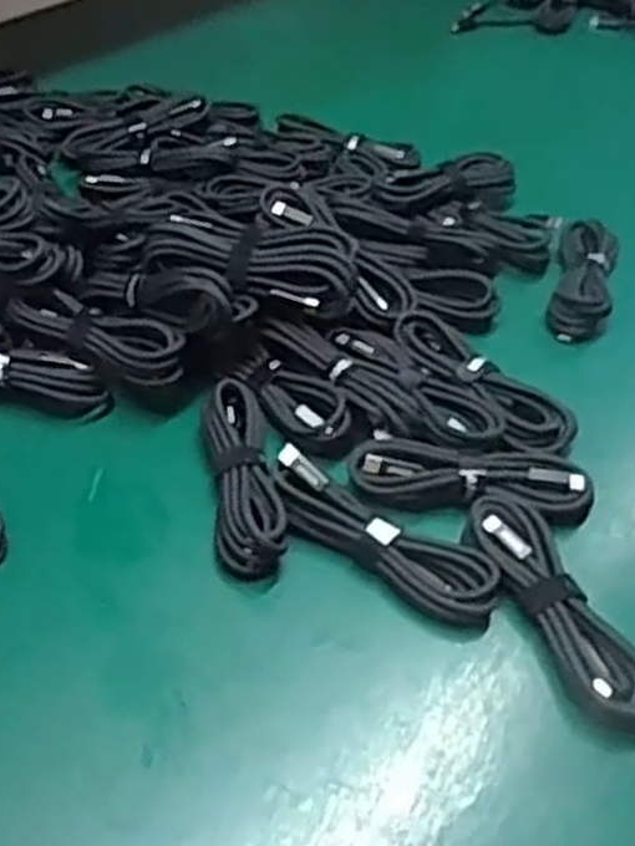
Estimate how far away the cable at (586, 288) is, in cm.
59.3
